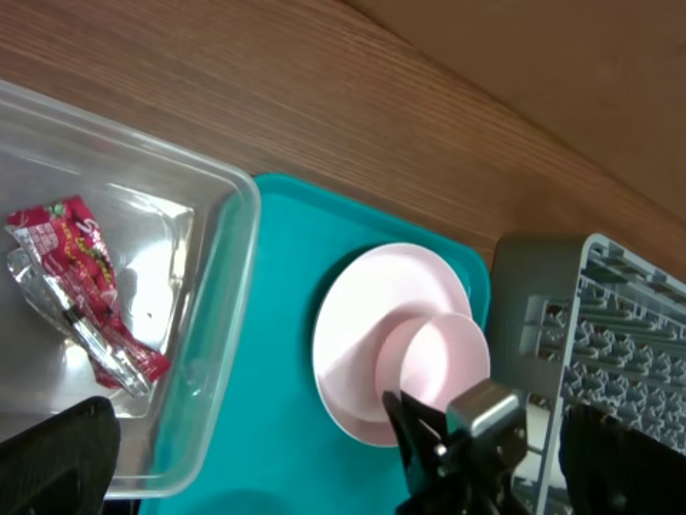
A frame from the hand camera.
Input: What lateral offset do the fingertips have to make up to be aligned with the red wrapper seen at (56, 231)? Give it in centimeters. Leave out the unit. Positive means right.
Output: -17.5
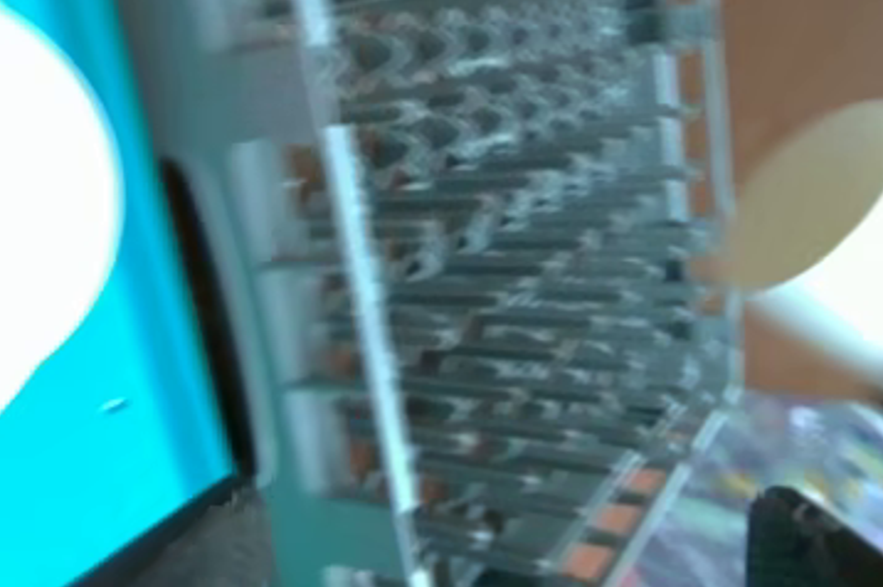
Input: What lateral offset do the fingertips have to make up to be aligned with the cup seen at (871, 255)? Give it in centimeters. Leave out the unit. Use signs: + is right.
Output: 10.5
